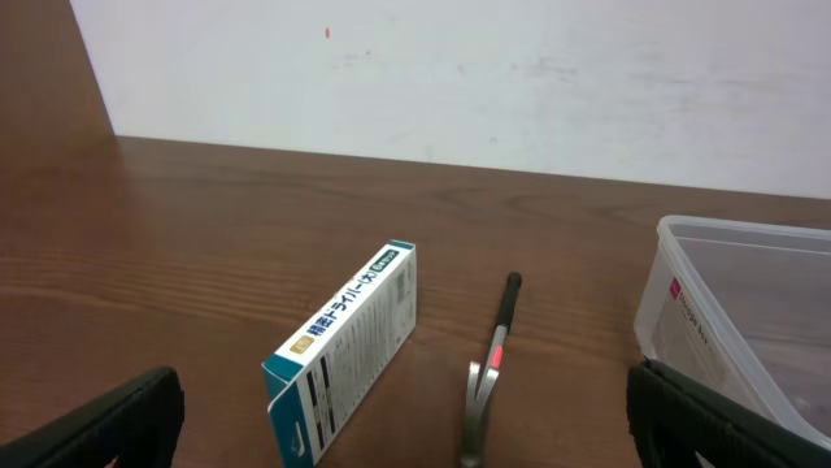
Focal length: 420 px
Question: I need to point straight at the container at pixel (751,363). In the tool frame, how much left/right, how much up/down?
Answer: Right: 155 mm, down: 66 mm.

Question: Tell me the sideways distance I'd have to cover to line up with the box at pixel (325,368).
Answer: Left: 49 mm.

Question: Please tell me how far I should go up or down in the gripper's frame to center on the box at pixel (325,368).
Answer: Down: 92 mm.

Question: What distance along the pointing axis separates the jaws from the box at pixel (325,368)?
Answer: Approx. 101 mm.

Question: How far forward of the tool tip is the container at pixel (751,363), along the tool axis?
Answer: Approx. 77 mm.

